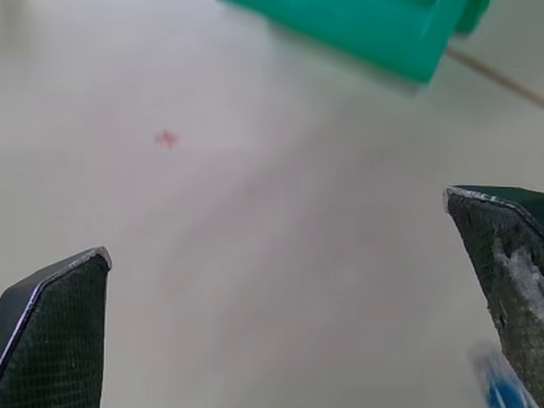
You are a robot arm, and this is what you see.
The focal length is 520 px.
The range from the camera to point (x=52, y=41) is 283 millimeters.
The range from the camera to point (x=185, y=213) is 231 millimeters.
The range from the camera to point (x=368, y=46) is 228 millimeters.
The range from the camera to point (x=489, y=245) is 89 millimeters.
The range from the camera to point (x=543, y=280) is 74 millimeters.
The range from the camera to point (x=422, y=48) is 217 millimeters.
Relative to the camera, point (x=435, y=42) sits at a depth of 215 millimeters.
